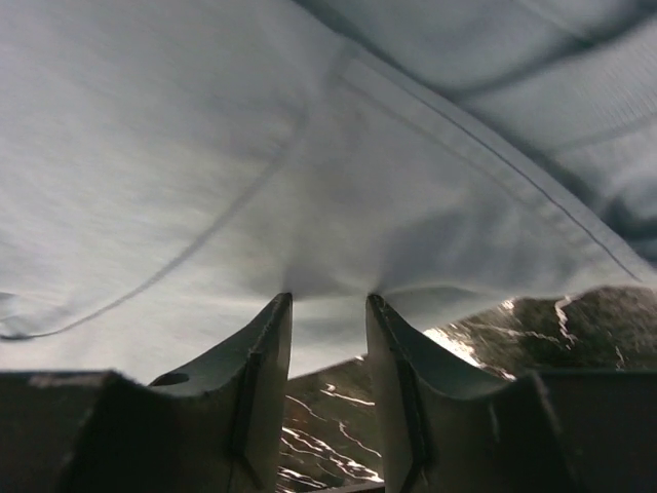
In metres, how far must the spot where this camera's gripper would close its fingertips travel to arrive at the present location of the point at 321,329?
0.02

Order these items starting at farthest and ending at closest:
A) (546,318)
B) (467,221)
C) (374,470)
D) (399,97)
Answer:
1. (374,470)
2. (546,318)
3. (467,221)
4. (399,97)

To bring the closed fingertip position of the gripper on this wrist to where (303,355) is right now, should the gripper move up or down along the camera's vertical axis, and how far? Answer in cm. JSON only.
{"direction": "down", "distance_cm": 2.9}

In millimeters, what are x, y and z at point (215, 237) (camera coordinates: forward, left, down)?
(143, 42, -5)

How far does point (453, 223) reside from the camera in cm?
12.4

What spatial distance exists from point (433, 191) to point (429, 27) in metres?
0.04

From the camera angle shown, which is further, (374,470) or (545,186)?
(374,470)

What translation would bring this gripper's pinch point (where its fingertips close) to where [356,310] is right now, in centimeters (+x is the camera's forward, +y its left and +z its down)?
(0.9, -1.1, 0.4)

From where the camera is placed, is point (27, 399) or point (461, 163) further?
point (461, 163)

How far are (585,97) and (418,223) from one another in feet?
0.18

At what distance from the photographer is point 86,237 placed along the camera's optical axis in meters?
0.15

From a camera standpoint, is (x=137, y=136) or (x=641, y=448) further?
(x=137, y=136)

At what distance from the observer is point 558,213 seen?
0.11 m

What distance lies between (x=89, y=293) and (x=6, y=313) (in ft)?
0.18

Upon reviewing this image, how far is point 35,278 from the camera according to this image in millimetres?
169

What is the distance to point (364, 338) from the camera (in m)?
0.17

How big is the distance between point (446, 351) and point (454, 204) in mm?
47

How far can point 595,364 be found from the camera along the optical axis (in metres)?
0.16

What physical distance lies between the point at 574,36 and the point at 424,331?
111 mm

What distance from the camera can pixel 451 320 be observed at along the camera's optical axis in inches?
6.14

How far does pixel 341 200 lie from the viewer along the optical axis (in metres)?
0.12

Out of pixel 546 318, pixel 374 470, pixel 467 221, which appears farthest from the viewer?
pixel 374 470

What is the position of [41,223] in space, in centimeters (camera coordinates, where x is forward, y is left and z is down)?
(15.0, 11.0, -1.0)

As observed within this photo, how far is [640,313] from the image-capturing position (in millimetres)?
140

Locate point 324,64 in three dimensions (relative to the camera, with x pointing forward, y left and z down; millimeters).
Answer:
(93, 2, -44)

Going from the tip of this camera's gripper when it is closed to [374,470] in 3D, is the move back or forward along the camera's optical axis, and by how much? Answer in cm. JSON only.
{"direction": "forward", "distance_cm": 14.2}
